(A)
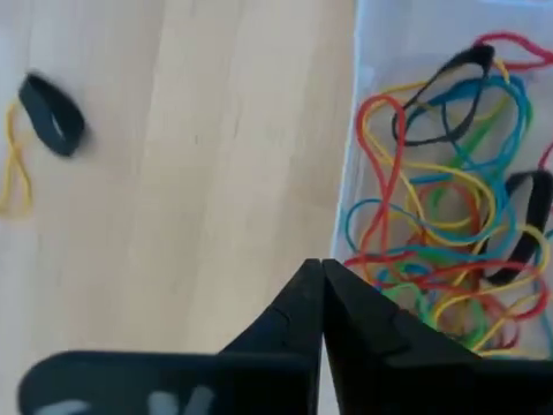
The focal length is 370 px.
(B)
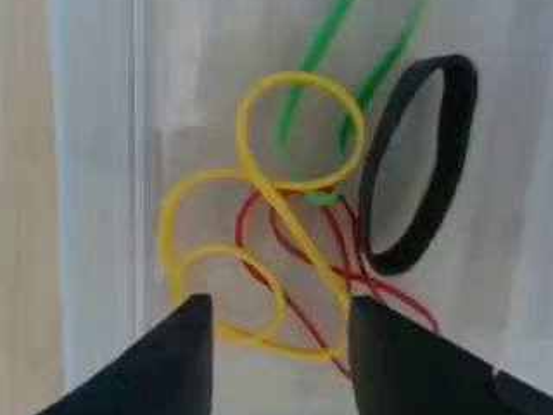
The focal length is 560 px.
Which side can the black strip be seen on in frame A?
left
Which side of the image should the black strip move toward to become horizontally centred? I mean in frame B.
left
